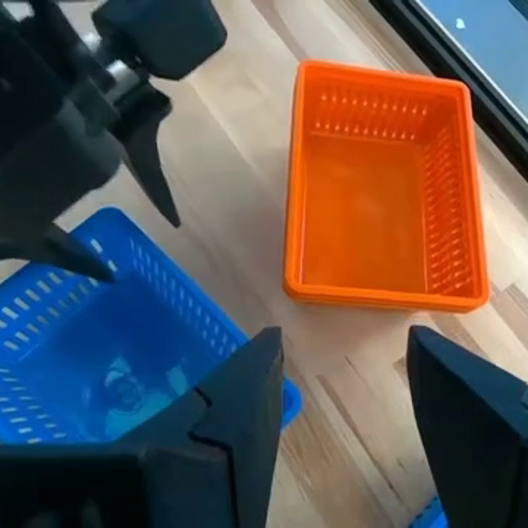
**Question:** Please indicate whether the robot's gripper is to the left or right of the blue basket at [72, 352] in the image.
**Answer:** Right.

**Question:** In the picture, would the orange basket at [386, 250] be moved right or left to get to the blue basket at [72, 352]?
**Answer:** Left.

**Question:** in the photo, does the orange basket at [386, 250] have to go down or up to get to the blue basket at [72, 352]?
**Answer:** Down.

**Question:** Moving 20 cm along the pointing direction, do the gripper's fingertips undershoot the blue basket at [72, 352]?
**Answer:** No.

